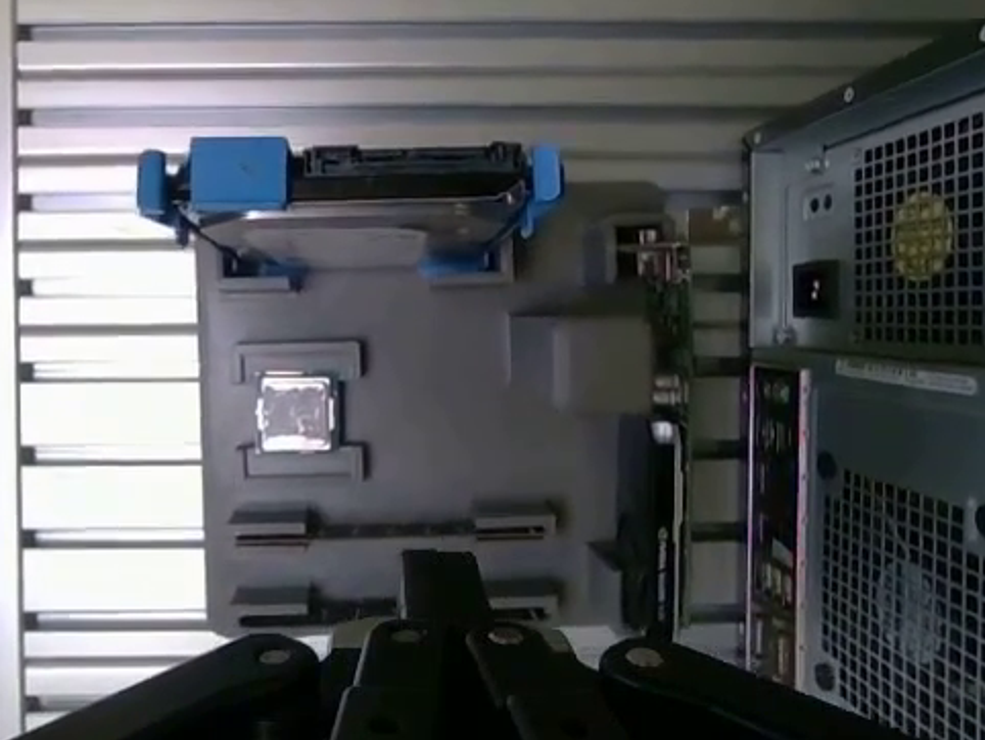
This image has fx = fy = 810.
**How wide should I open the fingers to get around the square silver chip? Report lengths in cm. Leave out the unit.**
3.5

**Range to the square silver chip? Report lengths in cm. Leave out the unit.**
36.0

